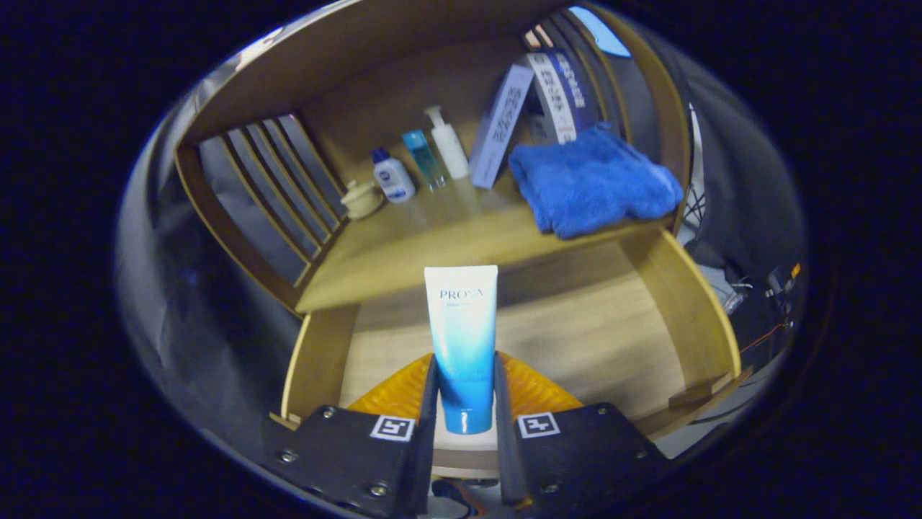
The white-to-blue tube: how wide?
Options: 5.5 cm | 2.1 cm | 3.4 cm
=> 3.4 cm
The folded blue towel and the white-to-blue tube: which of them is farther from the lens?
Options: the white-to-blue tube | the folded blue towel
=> the folded blue towel
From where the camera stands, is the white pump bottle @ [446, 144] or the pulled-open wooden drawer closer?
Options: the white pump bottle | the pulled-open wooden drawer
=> the pulled-open wooden drawer
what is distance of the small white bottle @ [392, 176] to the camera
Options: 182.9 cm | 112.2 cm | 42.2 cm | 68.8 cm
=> 42.2 cm
